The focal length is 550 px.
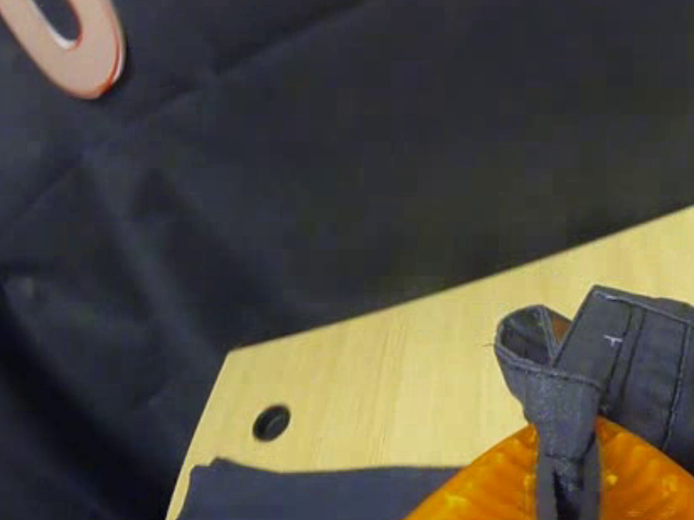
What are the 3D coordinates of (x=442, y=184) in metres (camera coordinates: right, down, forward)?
(0.093, -0.085, 0.523)

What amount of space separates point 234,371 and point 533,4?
60.4 centimetres

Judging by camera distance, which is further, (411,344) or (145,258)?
(145,258)

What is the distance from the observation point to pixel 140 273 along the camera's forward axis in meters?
0.749

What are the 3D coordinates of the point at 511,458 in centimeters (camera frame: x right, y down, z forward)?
(3.7, 5.7, 12.3)

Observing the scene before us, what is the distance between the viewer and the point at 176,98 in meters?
0.523

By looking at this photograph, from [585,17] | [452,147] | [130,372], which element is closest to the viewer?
[585,17]

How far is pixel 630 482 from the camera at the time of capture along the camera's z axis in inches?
3.99

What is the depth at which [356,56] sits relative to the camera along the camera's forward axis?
43.7cm

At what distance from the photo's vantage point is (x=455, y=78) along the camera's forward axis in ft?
1.417

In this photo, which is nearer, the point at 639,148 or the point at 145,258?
the point at 639,148

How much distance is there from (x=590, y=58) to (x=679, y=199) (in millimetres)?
198

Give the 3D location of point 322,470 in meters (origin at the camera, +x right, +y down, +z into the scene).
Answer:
(-0.036, 0.208, 0.450)

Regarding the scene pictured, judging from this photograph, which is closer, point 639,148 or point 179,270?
point 639,148

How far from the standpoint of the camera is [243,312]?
2.454 ft

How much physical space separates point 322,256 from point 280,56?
27.0 centimetres

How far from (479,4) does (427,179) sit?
0.203 m

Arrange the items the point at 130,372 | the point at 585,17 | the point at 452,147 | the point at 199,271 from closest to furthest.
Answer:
the point at 585,17 → the point at 452,147 → the point at 199,271 → the point at 130,372

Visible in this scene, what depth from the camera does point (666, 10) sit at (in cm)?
33.6

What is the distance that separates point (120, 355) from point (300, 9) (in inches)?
28.51

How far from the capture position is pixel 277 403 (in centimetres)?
59.3

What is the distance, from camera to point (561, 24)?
371 mm

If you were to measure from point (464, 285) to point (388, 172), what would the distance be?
0.178 metres
